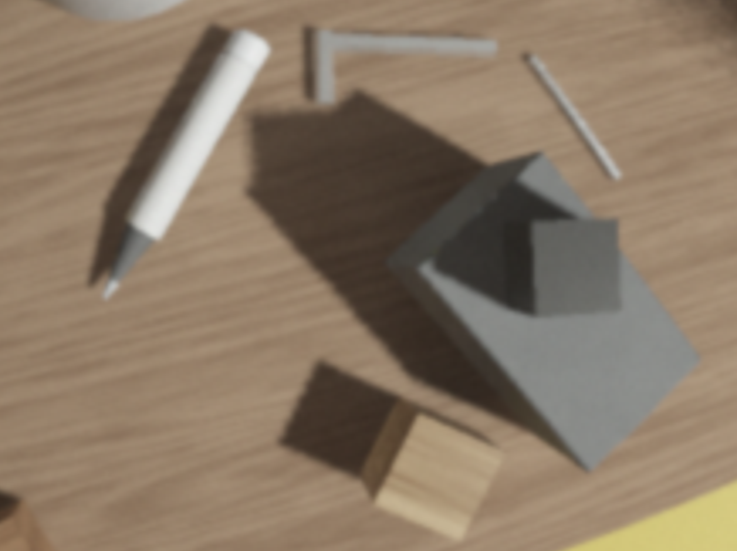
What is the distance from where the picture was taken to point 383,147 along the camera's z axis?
0.918 ft

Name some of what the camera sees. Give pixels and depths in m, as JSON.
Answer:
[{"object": "box", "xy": [542, 360], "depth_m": 0.238}, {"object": "marker", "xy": [187, 150], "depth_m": 0.258}, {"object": "block", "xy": [562, 268], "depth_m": 0.212}, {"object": "hex key", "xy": [387, 45], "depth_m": 0.273}]

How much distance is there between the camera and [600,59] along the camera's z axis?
29.0cm

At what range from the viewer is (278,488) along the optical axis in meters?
0.28

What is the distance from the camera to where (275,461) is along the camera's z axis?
27.9cm

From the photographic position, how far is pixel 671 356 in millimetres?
244

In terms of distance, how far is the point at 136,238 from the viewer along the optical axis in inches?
10.16
